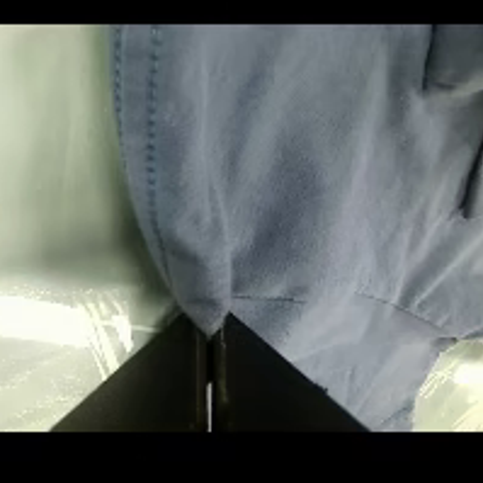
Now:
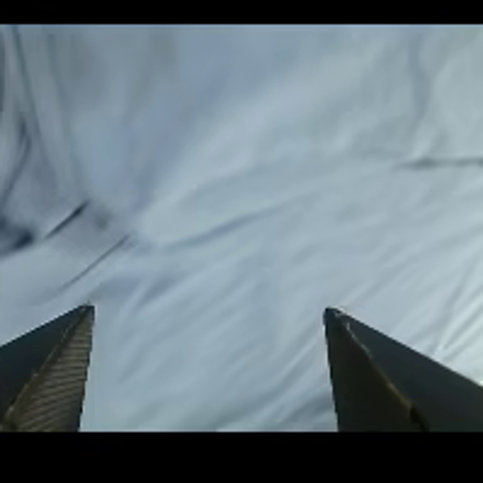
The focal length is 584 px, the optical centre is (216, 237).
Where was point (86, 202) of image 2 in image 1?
out of view
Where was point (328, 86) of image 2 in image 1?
out of view
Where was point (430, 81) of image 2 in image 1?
out of view
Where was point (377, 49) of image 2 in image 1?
out of view
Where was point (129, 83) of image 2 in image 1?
out of view
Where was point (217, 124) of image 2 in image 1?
out of view
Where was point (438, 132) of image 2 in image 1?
out of view
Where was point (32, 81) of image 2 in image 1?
out of view
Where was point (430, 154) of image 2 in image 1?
out of view
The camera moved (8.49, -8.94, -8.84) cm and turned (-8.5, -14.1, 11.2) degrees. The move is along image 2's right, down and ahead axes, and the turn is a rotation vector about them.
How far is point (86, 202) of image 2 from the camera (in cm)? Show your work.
Match in image 1: out of view, so can't triangulate
Estimated depth ~ 21.0 cm
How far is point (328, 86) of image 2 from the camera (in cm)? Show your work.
Match in image 1: out of view, so can't triangulate
Estimated depth ~ 23.6 cm
